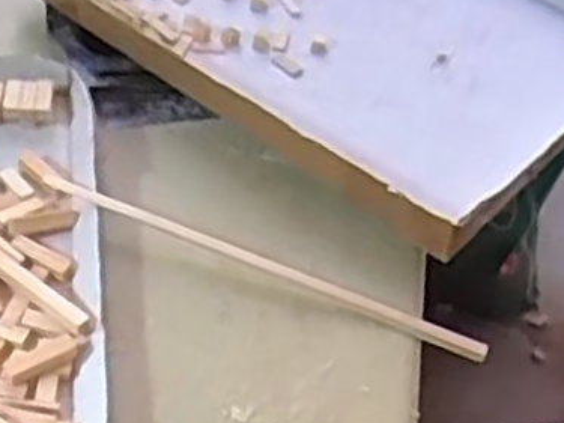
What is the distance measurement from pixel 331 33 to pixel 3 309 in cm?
34.0

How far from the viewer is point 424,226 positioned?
1.947 feet

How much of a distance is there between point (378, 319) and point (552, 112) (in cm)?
23.0

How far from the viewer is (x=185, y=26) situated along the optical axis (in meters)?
0.737

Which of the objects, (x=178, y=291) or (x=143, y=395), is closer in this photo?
(x=143, y=395)

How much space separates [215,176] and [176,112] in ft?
0.215

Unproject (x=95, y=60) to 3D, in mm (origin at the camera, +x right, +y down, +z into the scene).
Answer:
(-132, -106, 703)

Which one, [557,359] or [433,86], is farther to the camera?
[557,359]

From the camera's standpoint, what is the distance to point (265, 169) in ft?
2.229

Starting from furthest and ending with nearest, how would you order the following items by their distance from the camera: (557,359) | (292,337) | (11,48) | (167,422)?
(557,359), (11,48), (292,337), (167,422)

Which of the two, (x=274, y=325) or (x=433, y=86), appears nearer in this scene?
(x=274, y=325)

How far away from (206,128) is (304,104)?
2.77 inches

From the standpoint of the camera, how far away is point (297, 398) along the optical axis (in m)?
0.564

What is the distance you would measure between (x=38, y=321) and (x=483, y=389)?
104.5 centimetres

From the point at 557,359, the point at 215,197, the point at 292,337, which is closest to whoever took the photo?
the point at 292,337

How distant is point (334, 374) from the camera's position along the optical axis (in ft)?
1.880

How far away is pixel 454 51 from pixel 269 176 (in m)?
0.189

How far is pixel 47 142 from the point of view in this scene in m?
0.657

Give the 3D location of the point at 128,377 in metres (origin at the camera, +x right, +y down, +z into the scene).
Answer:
(-0.084, 0.091, 0.548)

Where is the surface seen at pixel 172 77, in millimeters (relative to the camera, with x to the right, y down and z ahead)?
(-75, -91, 681)

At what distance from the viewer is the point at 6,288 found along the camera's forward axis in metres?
0.568

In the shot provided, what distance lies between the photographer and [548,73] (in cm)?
76.1

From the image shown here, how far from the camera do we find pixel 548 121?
2.383 feet
